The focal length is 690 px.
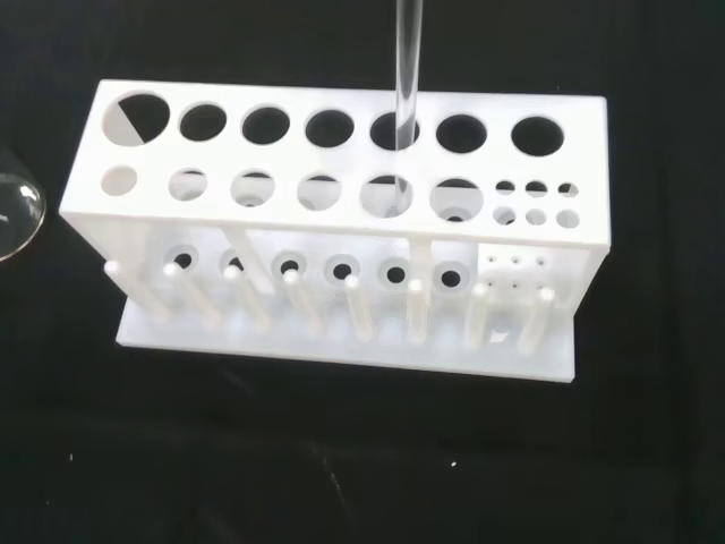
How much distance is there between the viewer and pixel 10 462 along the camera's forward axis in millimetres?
339

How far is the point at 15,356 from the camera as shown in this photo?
362 millimetres

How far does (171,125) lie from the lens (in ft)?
1.006

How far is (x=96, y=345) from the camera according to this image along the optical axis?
0.362m

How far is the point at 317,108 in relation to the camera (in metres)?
0.305

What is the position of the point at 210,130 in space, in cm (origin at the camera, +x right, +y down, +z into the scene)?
(-7.7, -7.0, 34.3)

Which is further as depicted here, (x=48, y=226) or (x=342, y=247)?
(x=48, y=226)

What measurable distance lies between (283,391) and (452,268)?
0.106 meters

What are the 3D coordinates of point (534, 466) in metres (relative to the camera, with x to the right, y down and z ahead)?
(0.077, 0.089, 0.319)

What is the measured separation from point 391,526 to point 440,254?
0.135 m

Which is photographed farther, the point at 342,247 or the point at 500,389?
the point at 342,247

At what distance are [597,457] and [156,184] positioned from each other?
23.1cm

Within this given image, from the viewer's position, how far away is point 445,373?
1.117 feet

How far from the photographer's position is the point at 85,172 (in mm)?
301

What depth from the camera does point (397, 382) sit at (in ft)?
1.117

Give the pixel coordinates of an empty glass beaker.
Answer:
[13, 215]

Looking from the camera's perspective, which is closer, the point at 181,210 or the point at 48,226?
the point at 181,210

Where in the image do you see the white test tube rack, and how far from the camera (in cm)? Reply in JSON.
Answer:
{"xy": [341, 228], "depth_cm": 28.0}

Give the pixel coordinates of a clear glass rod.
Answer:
[404,78]

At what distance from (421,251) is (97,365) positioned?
0.183 meters
